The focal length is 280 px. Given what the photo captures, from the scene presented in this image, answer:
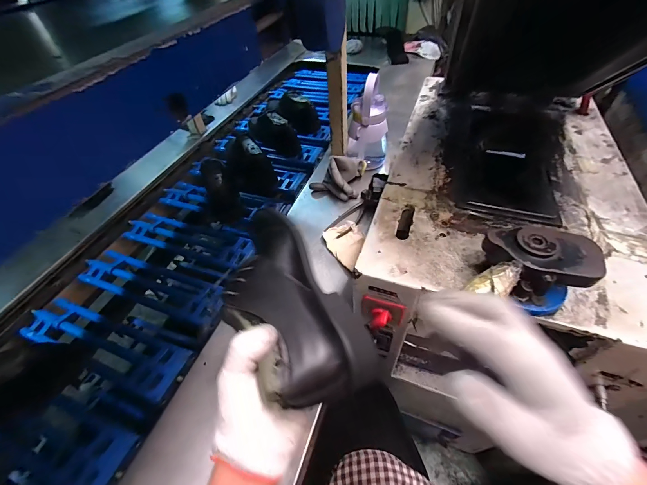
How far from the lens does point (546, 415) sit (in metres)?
0.187

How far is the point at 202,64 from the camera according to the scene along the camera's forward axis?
33.8 cm

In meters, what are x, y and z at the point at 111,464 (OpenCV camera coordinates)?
(-0.322, 0.337, 0.433)

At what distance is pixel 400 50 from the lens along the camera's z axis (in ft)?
4.647

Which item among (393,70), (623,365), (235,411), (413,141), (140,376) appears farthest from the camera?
(393,70)

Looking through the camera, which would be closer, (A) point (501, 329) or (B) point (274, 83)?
(A) point (501, 329)

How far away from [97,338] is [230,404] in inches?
20.48

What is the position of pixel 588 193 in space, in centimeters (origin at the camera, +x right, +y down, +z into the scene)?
(43.7, -8.1, 47.0)

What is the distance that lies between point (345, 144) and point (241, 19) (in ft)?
1.559

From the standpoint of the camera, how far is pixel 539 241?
0.323 m

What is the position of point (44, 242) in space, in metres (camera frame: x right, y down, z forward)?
(-0.652, 0.000, 0.667)

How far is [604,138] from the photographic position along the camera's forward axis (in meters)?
0.580

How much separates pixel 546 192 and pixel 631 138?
368 mm

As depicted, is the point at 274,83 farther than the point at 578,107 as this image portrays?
Yes

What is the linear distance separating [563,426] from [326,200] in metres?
0.619

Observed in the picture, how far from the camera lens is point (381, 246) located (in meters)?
0.425

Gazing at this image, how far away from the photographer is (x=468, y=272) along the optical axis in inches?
15.14

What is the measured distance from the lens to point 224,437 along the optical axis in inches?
9.06

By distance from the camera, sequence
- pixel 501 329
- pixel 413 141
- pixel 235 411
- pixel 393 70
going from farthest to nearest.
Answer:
1. pixel 393 70
2. pixel 413 141
3. pixel 235 411
4. pixel 501 329

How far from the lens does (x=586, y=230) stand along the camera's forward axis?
421mm

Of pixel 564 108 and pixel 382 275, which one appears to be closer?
pixel 382 275

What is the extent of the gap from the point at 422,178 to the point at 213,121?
856 mm

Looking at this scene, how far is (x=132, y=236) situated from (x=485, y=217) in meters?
0.807
